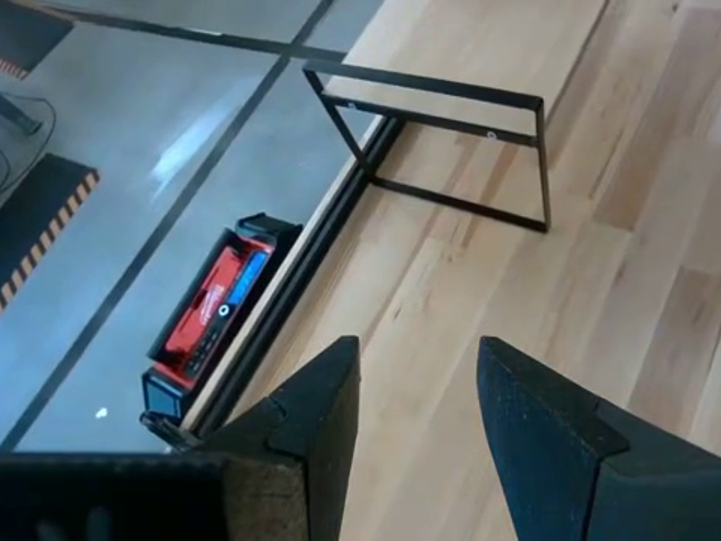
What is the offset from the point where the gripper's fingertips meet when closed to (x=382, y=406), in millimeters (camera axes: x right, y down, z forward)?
(5, 103, 330)

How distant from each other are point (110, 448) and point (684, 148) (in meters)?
1.717

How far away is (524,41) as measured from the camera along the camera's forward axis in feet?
1.236

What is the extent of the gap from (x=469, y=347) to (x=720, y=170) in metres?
0.281

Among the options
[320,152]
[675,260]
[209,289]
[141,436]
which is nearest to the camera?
[675,260]

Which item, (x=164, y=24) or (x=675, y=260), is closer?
(x=675, y=260)

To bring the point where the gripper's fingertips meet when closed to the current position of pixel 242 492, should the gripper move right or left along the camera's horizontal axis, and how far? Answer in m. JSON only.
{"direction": "left", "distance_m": 0.024}

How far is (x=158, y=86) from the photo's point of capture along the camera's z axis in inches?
96.24

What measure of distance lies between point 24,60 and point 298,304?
3387 millimetres

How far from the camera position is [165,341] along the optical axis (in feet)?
3.659

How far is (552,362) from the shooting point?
1.328ft

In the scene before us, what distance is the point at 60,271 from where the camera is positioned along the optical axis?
81.12 inches

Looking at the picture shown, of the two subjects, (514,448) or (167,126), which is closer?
(514,448)

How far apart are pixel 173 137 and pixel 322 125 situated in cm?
75.7

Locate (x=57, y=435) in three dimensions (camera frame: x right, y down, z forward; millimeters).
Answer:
(-1025, 559, 1673)

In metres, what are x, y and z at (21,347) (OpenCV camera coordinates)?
(-1.319, 0.302, 1.932)

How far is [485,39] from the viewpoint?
15.43 inches

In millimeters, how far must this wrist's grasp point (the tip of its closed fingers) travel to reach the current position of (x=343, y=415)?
33

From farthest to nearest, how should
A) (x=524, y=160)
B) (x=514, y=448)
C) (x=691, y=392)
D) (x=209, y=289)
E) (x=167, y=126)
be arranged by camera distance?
(x=167, y=126) → (x=209, y=289) → (x=524, y=160) → (x=691, y=392) → (x=514, y=448)

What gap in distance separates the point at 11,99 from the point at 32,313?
1.613m

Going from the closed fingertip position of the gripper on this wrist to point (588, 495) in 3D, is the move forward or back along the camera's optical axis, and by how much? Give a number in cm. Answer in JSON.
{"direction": "back", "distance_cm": 4.9}

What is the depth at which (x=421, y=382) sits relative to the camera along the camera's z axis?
437 millimetres

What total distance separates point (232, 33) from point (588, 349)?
252.4cm

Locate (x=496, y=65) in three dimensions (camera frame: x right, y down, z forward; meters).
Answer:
(0.106, -0.159, 0.374)

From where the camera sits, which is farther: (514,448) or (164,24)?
(164,24)

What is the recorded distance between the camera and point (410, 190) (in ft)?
1.752

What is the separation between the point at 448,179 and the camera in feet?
1.731
